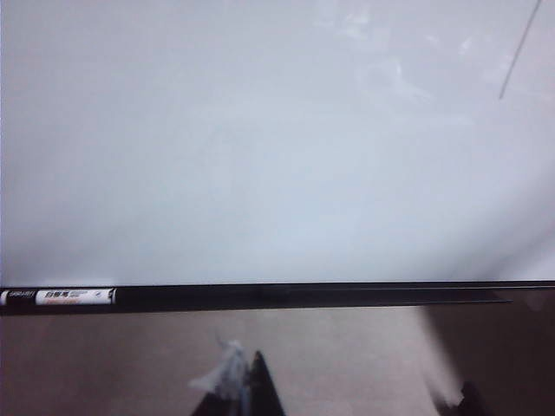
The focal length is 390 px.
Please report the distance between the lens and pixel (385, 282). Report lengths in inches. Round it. 19 in.
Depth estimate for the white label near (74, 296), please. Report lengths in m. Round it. 0.41 m.
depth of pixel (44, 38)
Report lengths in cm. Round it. 30 cm.
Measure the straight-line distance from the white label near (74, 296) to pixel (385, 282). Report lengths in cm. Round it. 35 cm.
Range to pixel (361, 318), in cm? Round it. 148 cm.
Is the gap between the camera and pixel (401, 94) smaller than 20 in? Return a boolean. True
